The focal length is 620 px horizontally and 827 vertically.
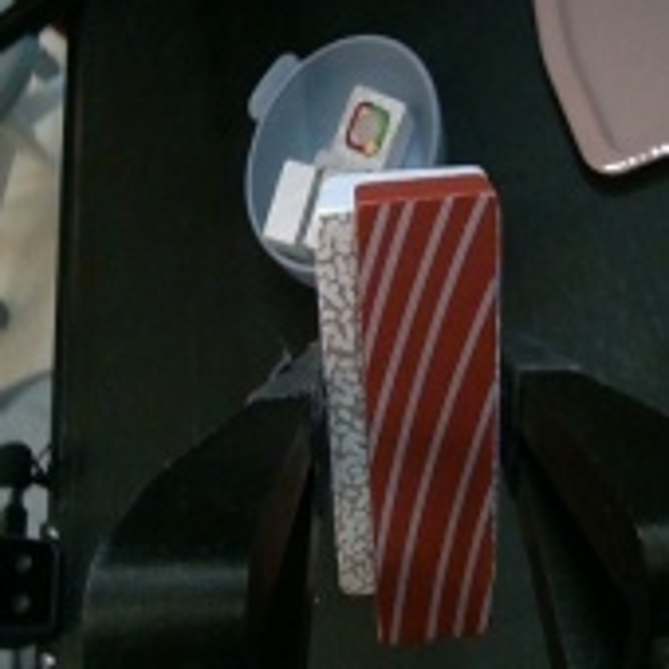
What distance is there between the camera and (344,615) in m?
0.364

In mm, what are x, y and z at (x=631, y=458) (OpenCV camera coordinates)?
(41, 13, 84)

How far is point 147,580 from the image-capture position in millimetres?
75

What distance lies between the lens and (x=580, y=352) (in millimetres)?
331

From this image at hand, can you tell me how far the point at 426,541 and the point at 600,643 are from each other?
0.034 metres

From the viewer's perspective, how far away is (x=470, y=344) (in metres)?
0.110

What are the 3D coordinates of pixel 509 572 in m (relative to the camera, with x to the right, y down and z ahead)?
(0.094, 0.096, 0.330)

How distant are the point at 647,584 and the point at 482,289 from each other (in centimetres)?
4.8

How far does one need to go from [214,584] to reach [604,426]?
0.194 ft

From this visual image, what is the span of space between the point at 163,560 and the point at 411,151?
346mm

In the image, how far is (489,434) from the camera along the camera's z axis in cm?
11.5

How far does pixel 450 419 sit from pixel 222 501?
0.155 feet

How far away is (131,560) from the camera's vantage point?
77 millimetres

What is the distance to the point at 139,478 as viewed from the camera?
443 mm

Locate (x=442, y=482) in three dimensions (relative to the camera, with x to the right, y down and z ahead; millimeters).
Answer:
(21, 21, 119)

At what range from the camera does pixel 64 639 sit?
43.6 centimetres

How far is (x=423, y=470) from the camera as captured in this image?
118 mm
